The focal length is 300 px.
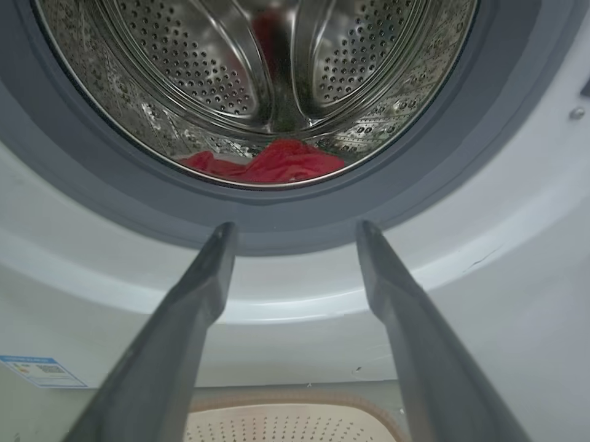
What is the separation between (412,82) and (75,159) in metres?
0.475

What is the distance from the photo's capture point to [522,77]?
169mm

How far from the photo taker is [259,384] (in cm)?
44.7

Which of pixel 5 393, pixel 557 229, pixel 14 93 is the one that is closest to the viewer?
pixel 14 93

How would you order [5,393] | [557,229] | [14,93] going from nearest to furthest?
[14,93] → [557,229] → [5,393]

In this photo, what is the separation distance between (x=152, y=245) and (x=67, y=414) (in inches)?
14.34

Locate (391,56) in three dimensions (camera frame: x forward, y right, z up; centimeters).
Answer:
(51.6, 16.8, 28.9)

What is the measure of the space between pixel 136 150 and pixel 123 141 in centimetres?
1.2

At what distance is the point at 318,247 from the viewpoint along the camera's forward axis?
26.9cm

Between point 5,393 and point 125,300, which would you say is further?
point 5,393

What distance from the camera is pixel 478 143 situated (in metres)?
0.199

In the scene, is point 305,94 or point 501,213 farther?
point 305,94

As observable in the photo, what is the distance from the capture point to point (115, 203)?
0.226 meters

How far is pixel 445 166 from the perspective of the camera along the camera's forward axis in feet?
0.701

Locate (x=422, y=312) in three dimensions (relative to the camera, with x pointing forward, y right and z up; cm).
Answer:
(7.2, 3.0, -2.2)

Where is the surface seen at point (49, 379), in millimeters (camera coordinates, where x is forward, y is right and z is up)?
(411, -332, -216)

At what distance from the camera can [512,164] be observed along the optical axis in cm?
21.5

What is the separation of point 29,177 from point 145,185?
7.3 centimetres

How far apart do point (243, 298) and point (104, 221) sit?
5.65 inches

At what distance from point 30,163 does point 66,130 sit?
3.1cm

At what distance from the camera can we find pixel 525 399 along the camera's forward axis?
48.9 cm

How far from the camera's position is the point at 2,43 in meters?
0.164

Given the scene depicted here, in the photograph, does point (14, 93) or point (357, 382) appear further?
point (357, 382)
